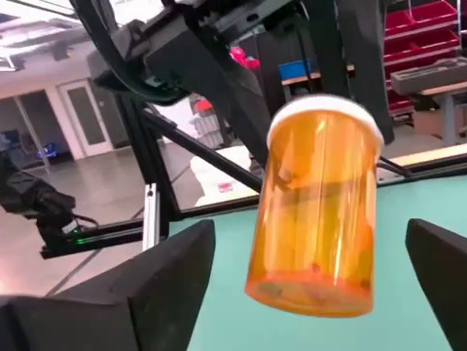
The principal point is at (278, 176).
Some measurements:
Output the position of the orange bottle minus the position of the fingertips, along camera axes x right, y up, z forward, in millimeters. -1, -5, -16
